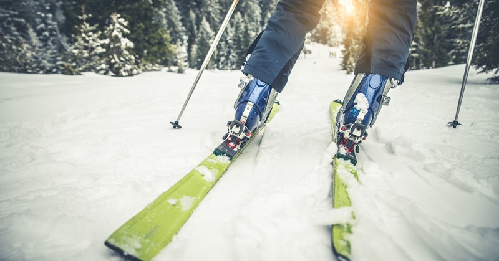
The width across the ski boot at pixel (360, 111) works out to 117 mm.
